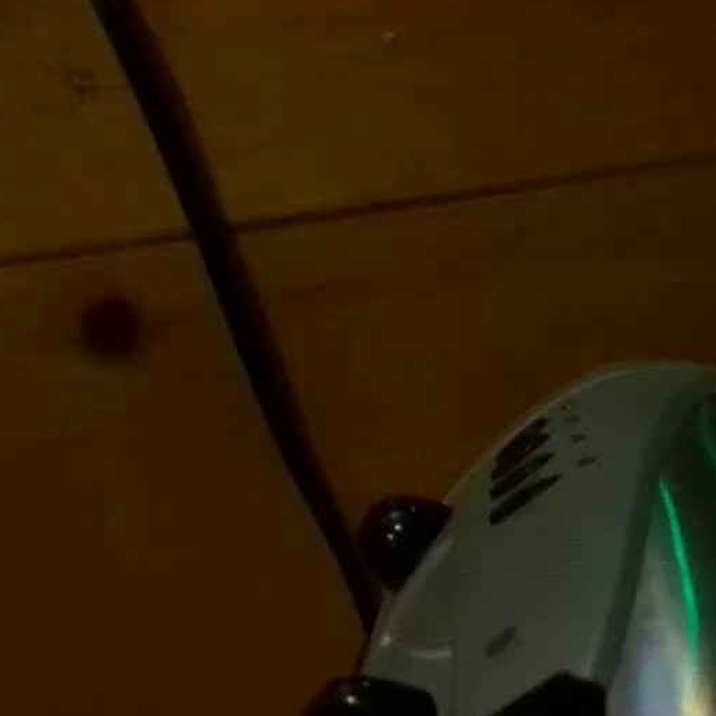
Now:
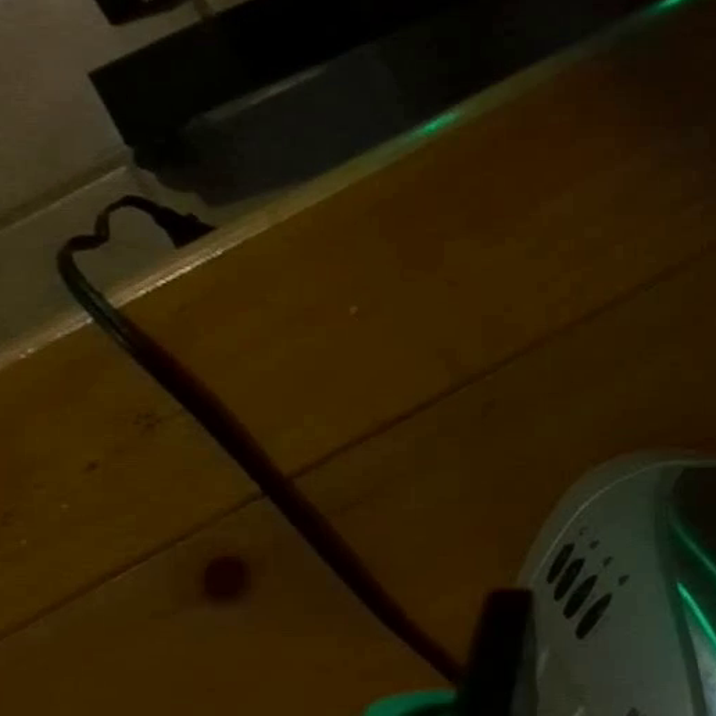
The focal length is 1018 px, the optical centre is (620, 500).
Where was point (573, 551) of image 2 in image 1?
[544, 426]
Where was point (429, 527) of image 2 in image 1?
[386, 362]
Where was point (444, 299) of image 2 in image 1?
[509, 67]
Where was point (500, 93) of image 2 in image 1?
out of view
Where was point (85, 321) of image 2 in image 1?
out of view
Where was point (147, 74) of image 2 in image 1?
out of view
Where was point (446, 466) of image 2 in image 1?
[435, 291]
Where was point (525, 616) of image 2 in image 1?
on the gripper
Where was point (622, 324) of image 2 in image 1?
out of view
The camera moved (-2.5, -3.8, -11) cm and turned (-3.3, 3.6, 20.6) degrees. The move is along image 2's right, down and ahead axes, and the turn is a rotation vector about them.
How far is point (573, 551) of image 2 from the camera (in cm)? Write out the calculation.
In image 1: (544, 426)
Lens distortion: small
With the camera's turn undone = (544, 426) rotated by (3.3, -3.6, -20.6) degrees = (448, 411)
Disparity in y = 411 - 551 = -140 px
Pixels from centre = 411 - 500 = -89 px
Depth = (focal length × move down - pixels from centre × move ahead) / disparity = (1018 × (-3.8) - (-89) × (-11)) / (-140) = (-3868.4 - 979) / (-140) = -4847.4 / (-140) = 34.6 cm
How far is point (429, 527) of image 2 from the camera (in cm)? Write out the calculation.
In image 1: (386, 362)
Lens distortion: small
With the camera's turn undone = (386, 362) rotated by (3.3, -3.6, -20.6) degrees = (272, 405)
Disparity in x = 272 - 429 = -157 px
Pixels from centre = 272 - 620 = -348 px
Depth = (focal length × move right - pixels from centre × move ahead) / disparity = (1018 × (-2.5) - (-348) × (-11)) / (-157) = (-2545 - 3828) / (-157) = -6373 / (-157) = 40.6 cm
